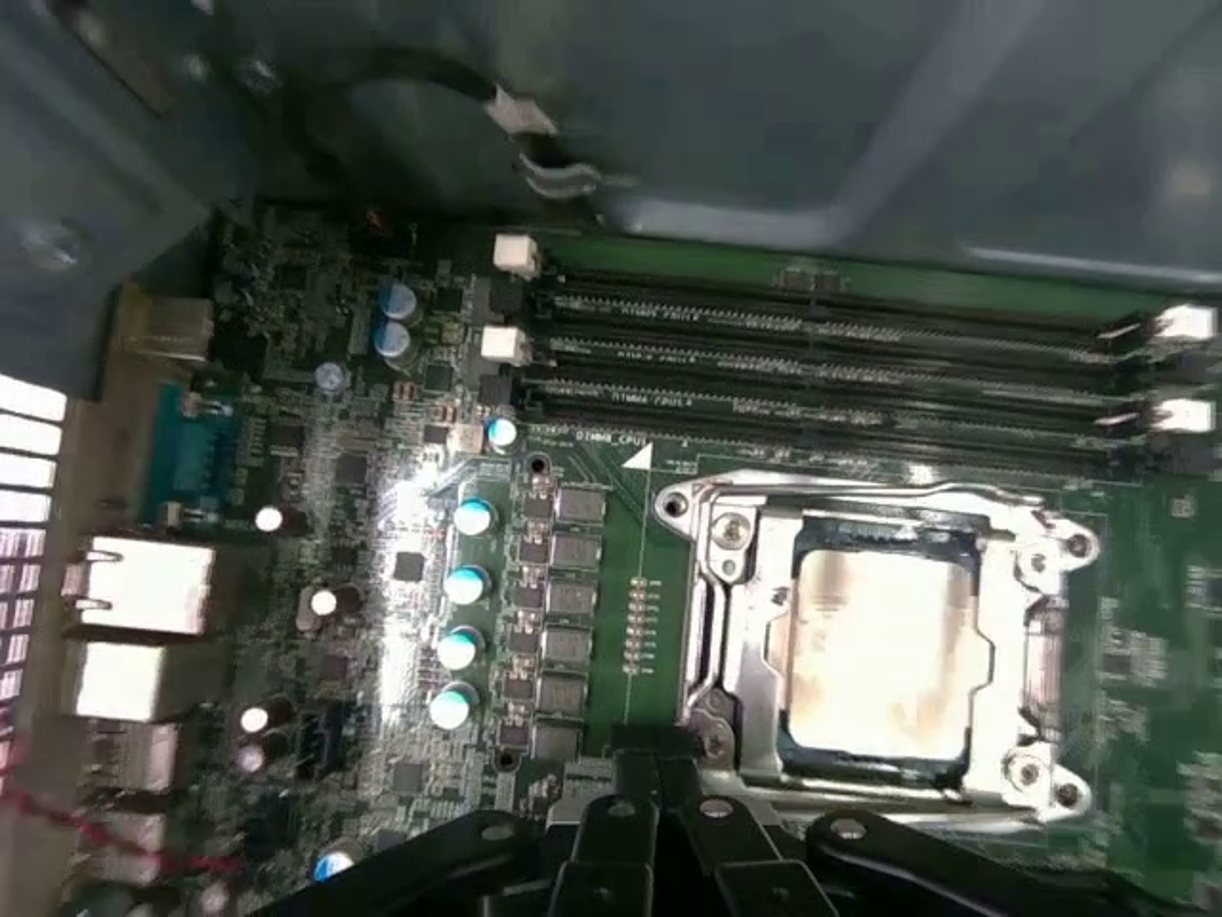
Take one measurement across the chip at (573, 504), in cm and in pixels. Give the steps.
Physical size ~ 1.1 cm
Endpoints: (556, 503), (605, 507)
Apparent size = sqrt((605 - 556)**2 + (507 - 503)**2) = 49 px
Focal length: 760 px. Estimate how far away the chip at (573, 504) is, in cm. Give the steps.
Distance = focal length * physical size / apparent size = 760 * 1.1 / 49 = 17.1 cm
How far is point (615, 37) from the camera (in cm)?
12.0
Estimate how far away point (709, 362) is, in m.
0.179
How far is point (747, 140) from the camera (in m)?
0.146
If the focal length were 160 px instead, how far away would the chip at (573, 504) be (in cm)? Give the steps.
Distance = focal length * physical size / apparent size = 160 * 1.1 / 49 = 3.6 cm
